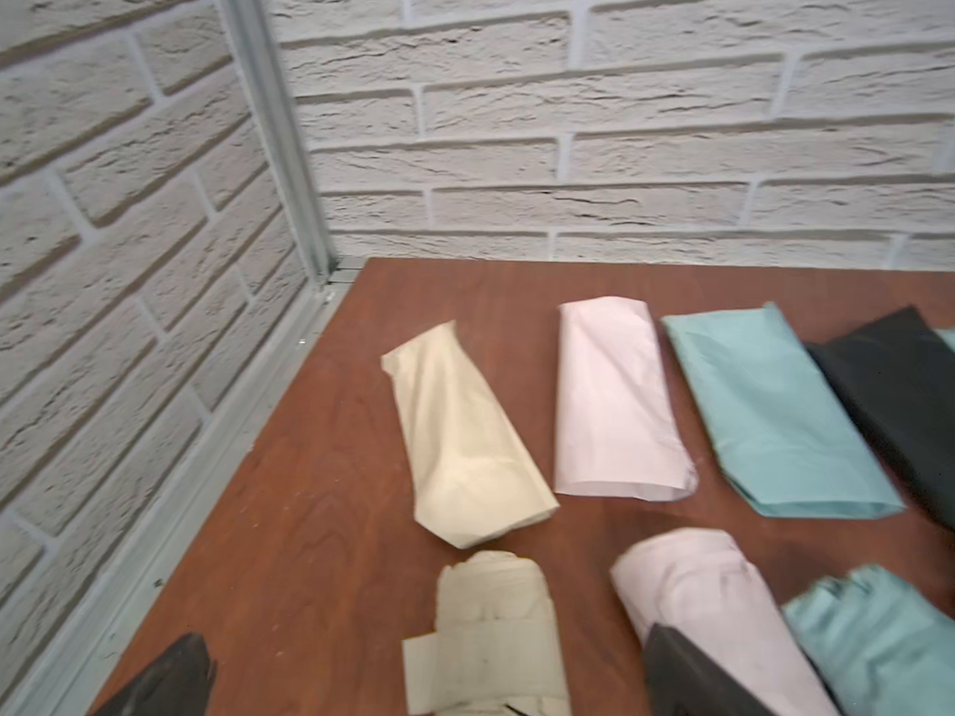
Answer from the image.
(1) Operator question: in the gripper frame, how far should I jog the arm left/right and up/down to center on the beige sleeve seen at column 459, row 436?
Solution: 0.020 m right and 0.078 m down.
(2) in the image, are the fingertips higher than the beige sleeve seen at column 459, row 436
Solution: Nope.
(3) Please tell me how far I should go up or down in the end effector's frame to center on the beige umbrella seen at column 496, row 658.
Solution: 0.106 m down.
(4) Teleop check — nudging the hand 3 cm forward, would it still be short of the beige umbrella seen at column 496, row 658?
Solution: Yep.
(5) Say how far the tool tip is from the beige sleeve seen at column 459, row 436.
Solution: 0.216 m.
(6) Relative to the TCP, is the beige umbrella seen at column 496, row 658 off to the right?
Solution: Yep.
